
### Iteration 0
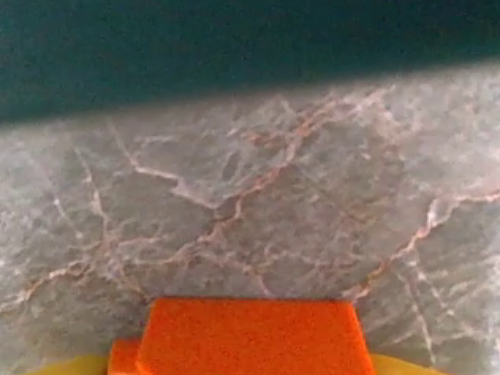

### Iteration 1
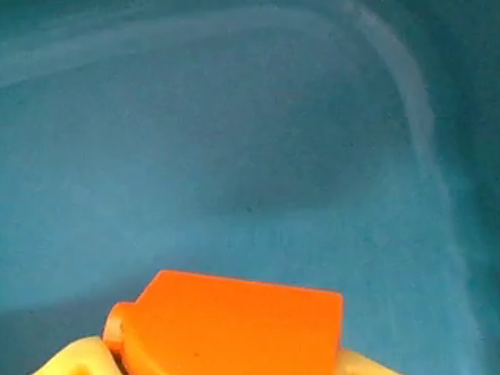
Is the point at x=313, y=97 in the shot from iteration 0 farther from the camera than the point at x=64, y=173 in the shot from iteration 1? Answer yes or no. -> no
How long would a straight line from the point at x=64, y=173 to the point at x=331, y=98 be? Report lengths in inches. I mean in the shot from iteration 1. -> 2.5
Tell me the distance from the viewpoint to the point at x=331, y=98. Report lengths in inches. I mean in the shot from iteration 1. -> 5.2
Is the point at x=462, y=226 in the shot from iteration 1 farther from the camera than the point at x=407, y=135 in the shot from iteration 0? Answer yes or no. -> yes
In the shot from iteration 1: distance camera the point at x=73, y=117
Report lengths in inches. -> 5.5
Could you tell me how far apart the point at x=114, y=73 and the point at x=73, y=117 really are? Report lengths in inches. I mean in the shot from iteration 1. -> 0.6
